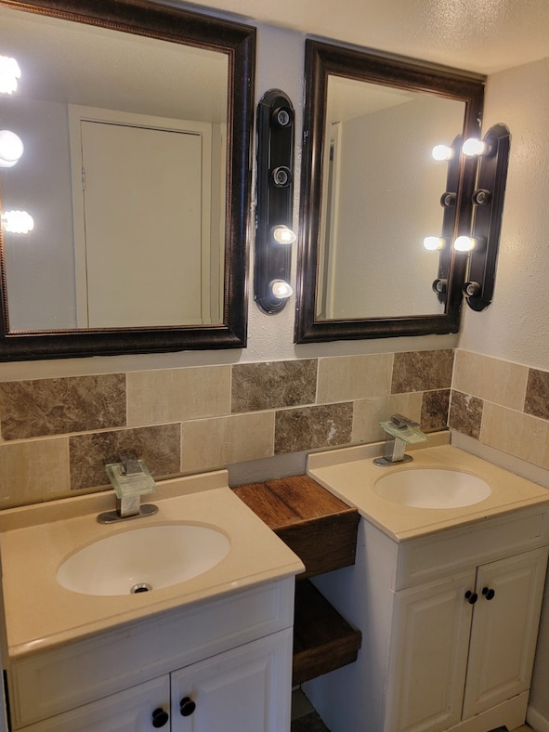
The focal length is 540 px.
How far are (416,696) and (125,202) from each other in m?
1.59

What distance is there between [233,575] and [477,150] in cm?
153

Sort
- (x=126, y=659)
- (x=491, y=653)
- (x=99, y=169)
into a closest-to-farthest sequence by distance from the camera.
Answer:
(x=126, y=659) → (x=99, y=169) → (x=491, y=653)

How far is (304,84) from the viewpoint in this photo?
5.07 ft

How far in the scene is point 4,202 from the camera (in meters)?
1.27

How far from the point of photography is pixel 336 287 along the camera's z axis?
1728mm

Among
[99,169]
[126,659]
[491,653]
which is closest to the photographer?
[126,659]

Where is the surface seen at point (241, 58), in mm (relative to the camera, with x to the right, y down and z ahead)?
(-87, -826, 1448)

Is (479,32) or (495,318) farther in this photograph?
(495,318)

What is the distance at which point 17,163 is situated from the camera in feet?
4.15

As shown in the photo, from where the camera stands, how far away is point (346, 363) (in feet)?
5.89

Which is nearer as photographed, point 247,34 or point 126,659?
point 126,659

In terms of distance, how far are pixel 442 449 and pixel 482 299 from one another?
56 centimetres

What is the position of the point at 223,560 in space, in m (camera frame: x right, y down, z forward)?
(-0.12, 0.45, 1.28)

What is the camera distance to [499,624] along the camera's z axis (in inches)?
66.1

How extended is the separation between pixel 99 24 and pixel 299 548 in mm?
1428

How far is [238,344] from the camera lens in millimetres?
1596

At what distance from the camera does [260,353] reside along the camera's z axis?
1653 millimetres

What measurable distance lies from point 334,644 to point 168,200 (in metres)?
1.32

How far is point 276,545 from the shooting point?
4.37 ft

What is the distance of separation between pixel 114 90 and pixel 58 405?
80cm

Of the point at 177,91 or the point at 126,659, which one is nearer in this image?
the point at 126,659

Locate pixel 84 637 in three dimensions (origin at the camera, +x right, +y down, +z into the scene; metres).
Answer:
(-0.36, 0.52, 1.05)
